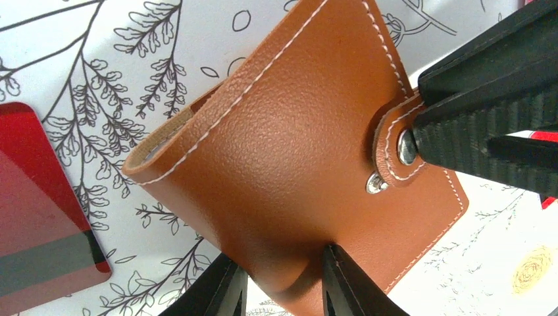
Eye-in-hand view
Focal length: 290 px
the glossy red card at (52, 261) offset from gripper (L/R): Left 6.4 centimeters
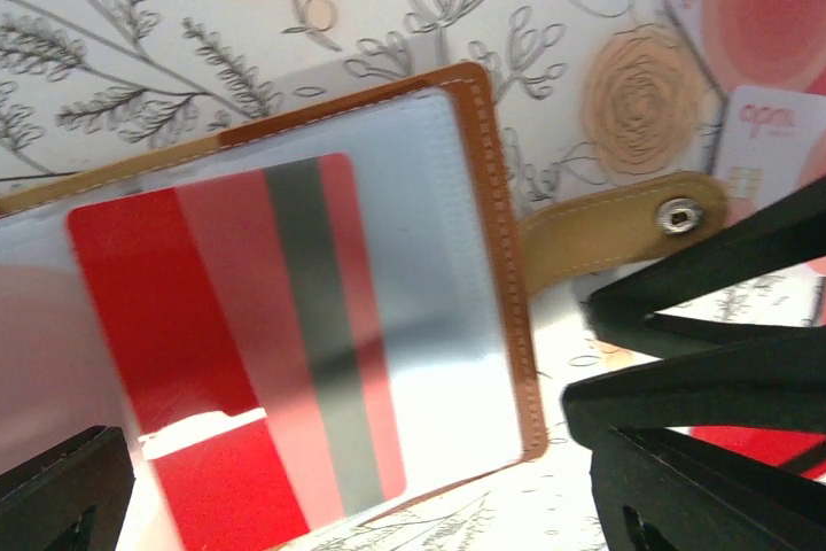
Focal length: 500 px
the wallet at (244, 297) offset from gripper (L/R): Left 2.4 centimeters
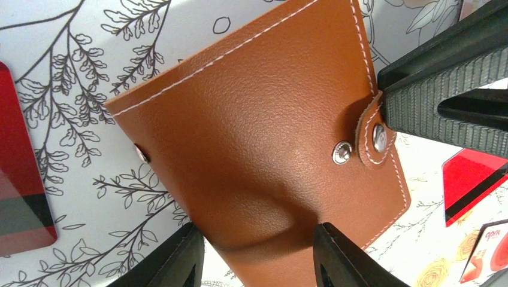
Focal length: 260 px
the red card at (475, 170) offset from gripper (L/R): Right 13.7 centimeters
